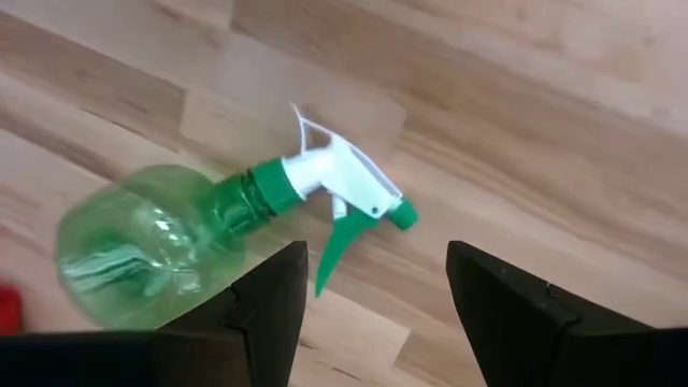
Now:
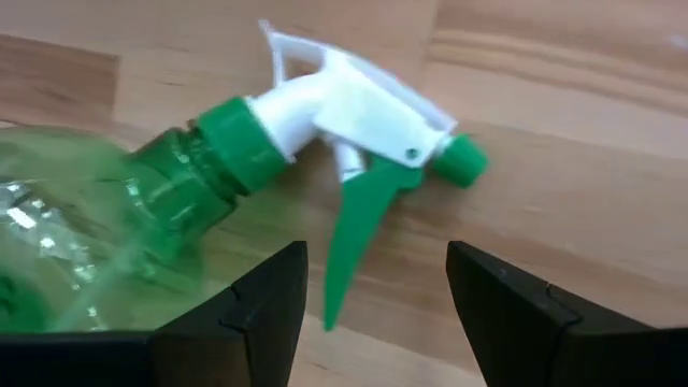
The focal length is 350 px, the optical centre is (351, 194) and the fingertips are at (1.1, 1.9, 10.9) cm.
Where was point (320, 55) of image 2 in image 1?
[329, 136]
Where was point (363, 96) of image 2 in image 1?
[352, 169]
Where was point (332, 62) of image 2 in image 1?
[336, 144]
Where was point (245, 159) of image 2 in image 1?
[277, 199]
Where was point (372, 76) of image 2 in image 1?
[359, 157]
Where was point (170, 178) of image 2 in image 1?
[235, 203]
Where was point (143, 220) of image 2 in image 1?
[216, 223]
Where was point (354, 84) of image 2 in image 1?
[347, 160]
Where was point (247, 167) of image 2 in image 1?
[278, 203]
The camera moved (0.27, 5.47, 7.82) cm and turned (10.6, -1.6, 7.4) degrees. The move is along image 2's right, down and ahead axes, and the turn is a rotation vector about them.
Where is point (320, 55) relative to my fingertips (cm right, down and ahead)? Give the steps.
Match in image 1: (329, 136)
Lens distortion: small
Without the rotation = (329, 136) rotated by (-10.6, 1.6, -7.4) degrees = (336, 204)
Shift in y = 204 − 55 = 149 px
Pixels from centre = 204 − 194 = 10 px
Depth = (focal length × move down − pixels from centre × move ahead) / shift = (350 × 5.47 − 10 × 7.82) / 149 = (1914.5 − 78.2) / 149 = 1836.3 / 149 = 12.3 cm
Right of the camera = (x − centre x) × depth / focal length = (320 − 351) × 12.3 / 350 = -1.1 cm
Down from the camera = (y − centre y) × depth / focal length = (55 − 194) × 12.3 / 350 = -4.9 cm
Offset = (right, down, depth) − fingertips = (-1.1, -4.9, 12.3) − (1.1, 1.9, 10.9) = (-2.2, -6.8, 1.4) cm
Between the fingers? no
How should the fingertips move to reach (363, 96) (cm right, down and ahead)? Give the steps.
Match in image 1: (352, 169)
Lens distortion: small
Without the rotation = (352, 169) rotated by (-10.6, 1.6, -7.4) degrees = (363, 233)
Shift in y = 233 − 96 = 137 px
Pixels from centre = 233 − 194 = 39 px
Depth = (focal length × move down − pixels from centre × move ahead) / shift = (350 × 5.47 − 39 × 7.82) / 137 = (1914.5 − 304.98) / 137 = 1609.52 / 137 = 11.7 cm
Right of the camera = (x − centre x) × depth / focal length = (363 − 351) × 11.7 / 350 = 0.4 cm
Down from the camera = (y − centre y) × depth / focal length = (96 − 194) × 11.7 / 350 = -3.3 cm
Offset = (right, down, depth) − fingertips = (0.4, -3.3, 11.7) − (1.1, 1.9, 10.9) = (-0.7, -5.2, 0.8) cm
Between the fingers? no
